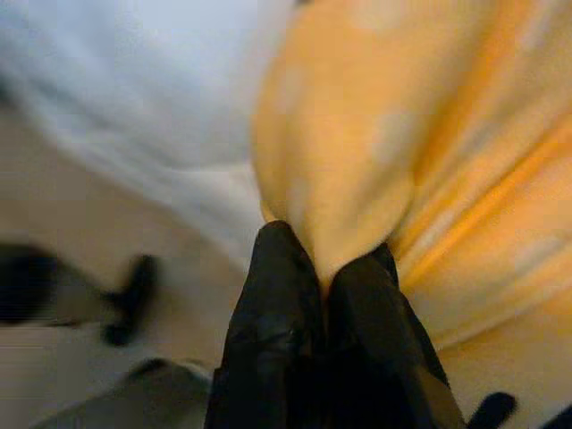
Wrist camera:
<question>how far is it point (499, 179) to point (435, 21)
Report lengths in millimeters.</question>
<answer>35 mm.</answer>
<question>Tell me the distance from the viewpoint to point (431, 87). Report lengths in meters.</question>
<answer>0.066 m.</answer>
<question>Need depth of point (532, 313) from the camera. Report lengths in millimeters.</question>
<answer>83 mm.</answer>
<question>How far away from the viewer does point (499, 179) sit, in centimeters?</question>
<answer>7.6 cm.</answer>
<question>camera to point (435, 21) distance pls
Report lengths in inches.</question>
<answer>2.5 in.</answer>
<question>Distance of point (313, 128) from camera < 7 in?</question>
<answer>Yes.</answer>
